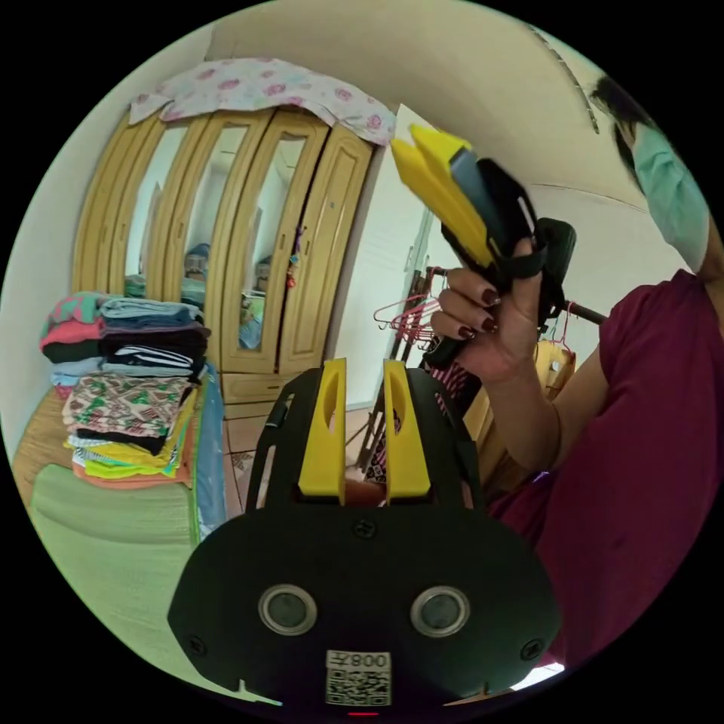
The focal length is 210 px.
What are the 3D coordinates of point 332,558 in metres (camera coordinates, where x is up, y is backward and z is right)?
(-0.047, -0.040, -0.008)

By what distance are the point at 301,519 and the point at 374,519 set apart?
2.0 centimetres

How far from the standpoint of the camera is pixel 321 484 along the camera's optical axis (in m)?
0.063

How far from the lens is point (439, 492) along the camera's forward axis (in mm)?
61

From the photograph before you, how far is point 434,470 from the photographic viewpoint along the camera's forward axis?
68 millimetres

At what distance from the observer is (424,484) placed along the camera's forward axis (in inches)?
2.50

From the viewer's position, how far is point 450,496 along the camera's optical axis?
0.193 ft

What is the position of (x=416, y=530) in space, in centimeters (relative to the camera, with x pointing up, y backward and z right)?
(-4.3, -4.6, 1.3)

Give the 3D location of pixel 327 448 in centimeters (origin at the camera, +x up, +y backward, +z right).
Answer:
(-2.9, -7.5, -1.4)

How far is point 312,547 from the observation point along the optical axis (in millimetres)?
42

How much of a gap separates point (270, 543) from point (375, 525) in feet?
0.096

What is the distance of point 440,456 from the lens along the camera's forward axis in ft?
0.236

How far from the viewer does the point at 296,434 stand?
0.261 ft

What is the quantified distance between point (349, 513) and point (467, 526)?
33 mm

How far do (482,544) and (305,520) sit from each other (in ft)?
0.162

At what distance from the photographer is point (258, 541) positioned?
4.1 cm
